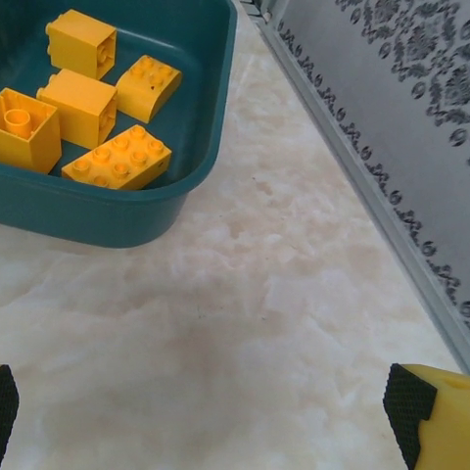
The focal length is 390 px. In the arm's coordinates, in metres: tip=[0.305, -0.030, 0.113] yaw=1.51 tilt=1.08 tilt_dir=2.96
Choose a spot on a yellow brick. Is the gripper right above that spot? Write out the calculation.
Yellow brick: at (84, 100)
Where the gripper would land: (151, 444)
Gap right in the image ≈ -0.060 m
Gap up in the image ≈ 0.184 m
Image right, in the arm's axes = (cos(yaw), sin(yaw)) = (cos(1.51), sin(1.51)) = (0.061, 0.998)
Image up, in the arm's axes = (-sin(yaw), cos(yaw)) = (-0.998, 0.061)
Move = gap right · image right + gap up · image up = -0.060 · (0.061, 0.998) + 0.184 · (-0.998, 0.061) = (-0.187, -0.049) m
Target = tip + move = (0.305, -0.030) + (-0.187, -0.049) = (0.118, -0.079) m
Distance to move = √((-0.187)² + (-0.049)²) = 0.193 m
Lined up (within 0.02 m)? 0.193 ≥ 0.02, so no
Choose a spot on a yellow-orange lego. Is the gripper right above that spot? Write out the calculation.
Yellow-orange lego: at (147, 85)
Where the gripper would land: (151, 444)
Gap right in the image ≈ -0.023 m
Gap up in the image ≈ 0.231 m
Image right, in the arm's axes = (cos(yaw), sin(yaw)) = (cos(1.51), sin(1.51)) = (0.061, 0.998)
Image up, in the arm's axes = (-sin(yaw), cos(yaw)) = (-0.998, 0.061)
Move = gap right · image right + gap up · image up = -0.023 · (0.061, 0.998) + 0.231 · (-0.998, 0.061) = (-0.232, -0.009) m
Target = tip + move = (0.305, -0.030) + (-0.232, -0.009) = (0.073, -0.039) m
Distance to move = √((-0.232)² + (-0.009)²) = 0.232 m
Lined up (within 0.02 m)? 0.232 ≥ 0.02, so no
